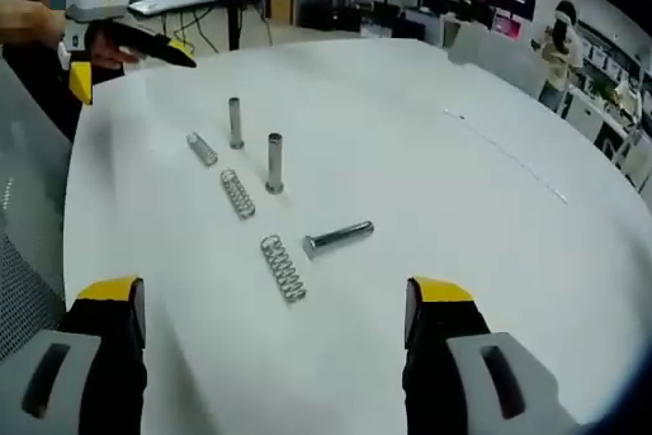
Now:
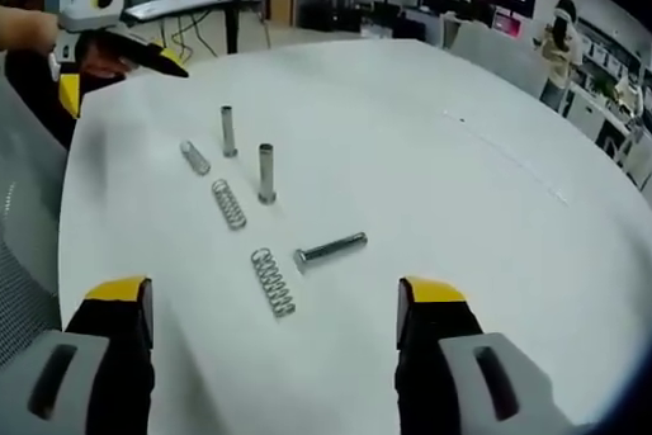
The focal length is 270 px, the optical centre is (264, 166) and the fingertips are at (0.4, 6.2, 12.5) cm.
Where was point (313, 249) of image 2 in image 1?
[322, 235]
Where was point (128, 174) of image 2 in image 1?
[134, 166]
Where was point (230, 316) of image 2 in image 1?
[240, 303]
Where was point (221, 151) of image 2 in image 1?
[228, 143]
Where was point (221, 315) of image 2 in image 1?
[231, 302]
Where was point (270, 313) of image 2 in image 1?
[281, 299]
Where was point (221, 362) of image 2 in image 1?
[216, 360]
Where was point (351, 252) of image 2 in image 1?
[358, 240]
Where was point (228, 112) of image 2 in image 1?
[236, 103]
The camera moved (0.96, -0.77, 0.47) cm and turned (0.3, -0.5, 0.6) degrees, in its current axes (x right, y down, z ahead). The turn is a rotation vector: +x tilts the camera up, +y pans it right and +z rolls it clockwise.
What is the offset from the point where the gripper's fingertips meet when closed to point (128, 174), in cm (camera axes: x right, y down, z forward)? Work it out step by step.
Same point in image 1: (134, 166)
Lens distortion: too large to triangulate
Estimated depth ≈ 27.9 cm
Right of the camera ≈ -15.5 cm
Down from the camera ≈ 0.9 cm
Offset = (right, down, depth) − fingertips = (-15.5, 0.9, 27.9) − (0.4, 6.2, 12.5) = (-15.9, -5.3, 15.4) cm
Between the fingers? no
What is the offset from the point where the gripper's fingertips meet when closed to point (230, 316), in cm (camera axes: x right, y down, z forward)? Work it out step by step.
Same point in image 1: (240, 303)
Lens distortion: too large to triangulate
Estimated depth ≈ 16.1 cm
Right of the camera ≈ -2.4 cm
Down from the camera ≈ 10.1 cm
Offset = (right, down, depth) − fingertips = (-2.4, 10.1, 16.1) − (0.4, 6.2, 12.5) = (-2.8, 3.9, 3.6) cm
Between the fingers? no
